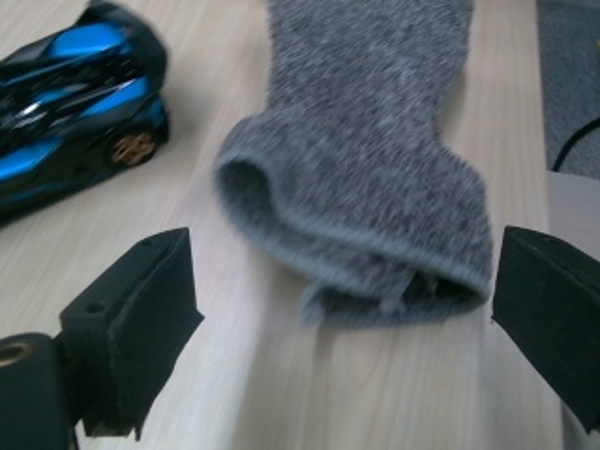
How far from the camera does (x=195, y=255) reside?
0.164 m

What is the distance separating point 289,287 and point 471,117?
0.126 m

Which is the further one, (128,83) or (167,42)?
(167,42)

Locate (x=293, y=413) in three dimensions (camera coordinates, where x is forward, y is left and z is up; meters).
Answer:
(0.140, 0.002, -0.065)

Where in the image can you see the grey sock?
(359,179)

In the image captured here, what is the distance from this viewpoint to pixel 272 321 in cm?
15.4

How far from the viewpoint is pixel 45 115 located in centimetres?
15.6

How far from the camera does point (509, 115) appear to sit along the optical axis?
0.663 ft

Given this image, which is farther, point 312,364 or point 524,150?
point 524,150

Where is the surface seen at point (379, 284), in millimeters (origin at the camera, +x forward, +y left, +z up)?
(131, -26, -19)

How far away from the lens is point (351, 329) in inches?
6.05

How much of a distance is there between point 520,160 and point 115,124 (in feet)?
0.591

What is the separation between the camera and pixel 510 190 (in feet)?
0.598

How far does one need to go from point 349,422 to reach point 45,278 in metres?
0.126

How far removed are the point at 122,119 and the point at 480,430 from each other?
0.583 feet

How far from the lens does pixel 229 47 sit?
21.7 cm

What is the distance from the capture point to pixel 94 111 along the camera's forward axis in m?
0.161
